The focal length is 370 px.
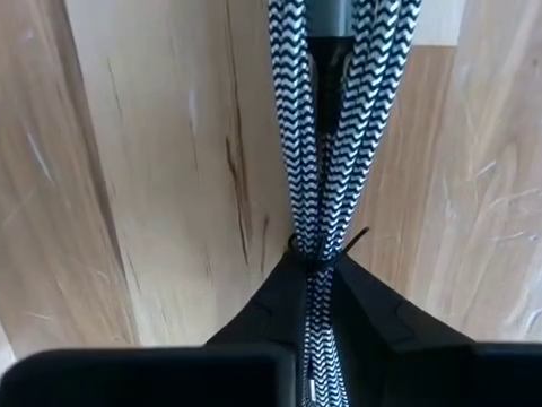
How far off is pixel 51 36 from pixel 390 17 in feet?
0.233

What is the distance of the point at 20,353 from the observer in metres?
0.121

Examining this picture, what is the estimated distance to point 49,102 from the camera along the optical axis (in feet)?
0.282

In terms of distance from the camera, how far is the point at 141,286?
0.355 ft

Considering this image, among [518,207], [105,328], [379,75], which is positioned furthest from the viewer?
[105,328]

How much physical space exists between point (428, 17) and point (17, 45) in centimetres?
8.9

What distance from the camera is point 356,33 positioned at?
0.073 m

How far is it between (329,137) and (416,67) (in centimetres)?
2.5

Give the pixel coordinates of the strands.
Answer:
(314,251)

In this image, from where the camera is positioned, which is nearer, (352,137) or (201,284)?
(352,137)

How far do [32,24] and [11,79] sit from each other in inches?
0.54

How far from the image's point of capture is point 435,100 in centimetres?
8.4

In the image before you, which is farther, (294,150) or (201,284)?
(201,284)

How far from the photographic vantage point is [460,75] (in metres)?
0.081

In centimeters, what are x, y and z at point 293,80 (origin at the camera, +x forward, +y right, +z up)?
(7.4, 0.5, 2.5)

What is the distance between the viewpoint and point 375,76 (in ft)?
0.238

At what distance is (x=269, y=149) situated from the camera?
9.0 cm

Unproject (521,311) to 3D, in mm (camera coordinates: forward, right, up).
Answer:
(110, 78, -34)
